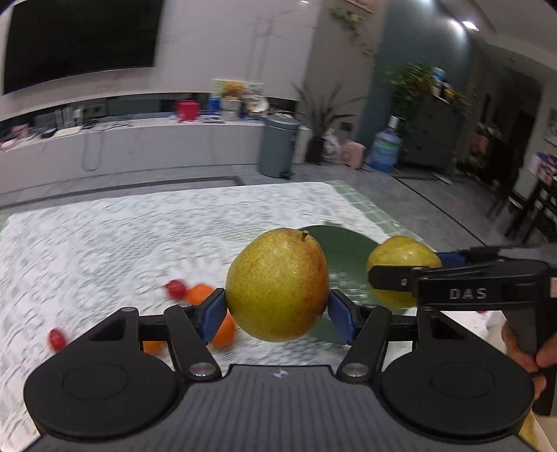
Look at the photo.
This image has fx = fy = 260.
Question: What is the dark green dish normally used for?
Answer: Holding or serving food

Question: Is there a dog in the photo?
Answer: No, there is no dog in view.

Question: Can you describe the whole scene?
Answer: A black gripper is in front of a white table with a lacy pattern, with a round yellowish fruit between its pads. Other round red, orange and yellow items and a dark green dish are on or near the table. Behind it is a room with a long white counter, windows and some plants.

Question: how far away is the point at [276, 283] from the camera in this shot
Measure in m.
Answer: 0.12

